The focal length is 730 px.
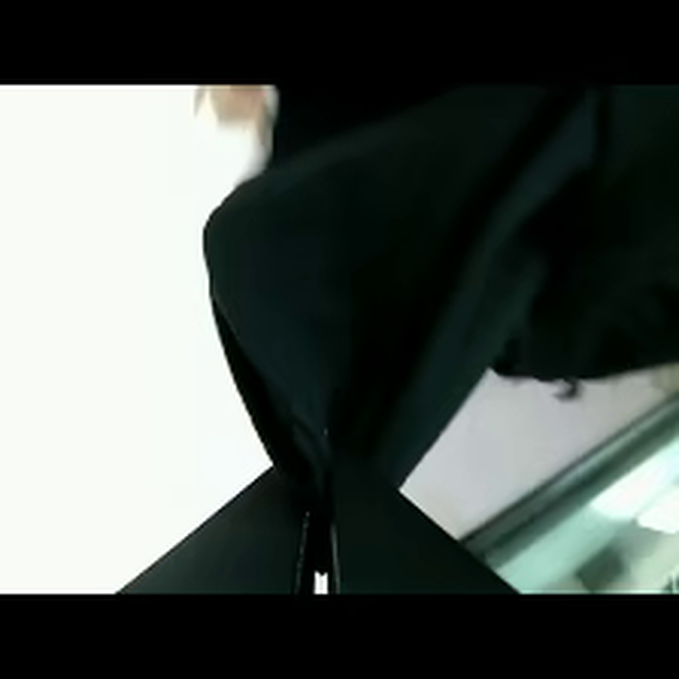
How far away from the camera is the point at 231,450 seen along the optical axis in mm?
447

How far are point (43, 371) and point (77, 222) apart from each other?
8.5 centimetres

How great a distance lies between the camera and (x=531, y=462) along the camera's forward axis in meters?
0.590

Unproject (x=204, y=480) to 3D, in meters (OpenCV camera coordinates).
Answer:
(-0.067, 0.078, 0.438)

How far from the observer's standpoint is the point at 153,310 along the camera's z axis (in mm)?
426

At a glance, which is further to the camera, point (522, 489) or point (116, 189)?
point (522, 489)

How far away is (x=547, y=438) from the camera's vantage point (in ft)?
1.966

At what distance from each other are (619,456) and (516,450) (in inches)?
5.10

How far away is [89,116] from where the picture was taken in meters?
0.404

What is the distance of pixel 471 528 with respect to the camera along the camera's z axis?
553 millimetres

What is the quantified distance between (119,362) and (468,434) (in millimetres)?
270

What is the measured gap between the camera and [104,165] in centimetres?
41.0

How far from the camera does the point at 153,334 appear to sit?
426 mm

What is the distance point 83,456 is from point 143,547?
0.064 m

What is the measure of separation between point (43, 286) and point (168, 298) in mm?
70

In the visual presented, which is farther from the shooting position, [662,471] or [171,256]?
[662,471]

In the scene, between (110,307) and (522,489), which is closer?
(110,307)

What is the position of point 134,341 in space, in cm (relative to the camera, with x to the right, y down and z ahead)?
(-10.5, -0.6, 42.1)

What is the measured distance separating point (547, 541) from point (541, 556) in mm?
13

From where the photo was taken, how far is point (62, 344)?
0.400 m

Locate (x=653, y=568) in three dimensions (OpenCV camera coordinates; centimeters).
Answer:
(30.6, 19.8, 66.3)
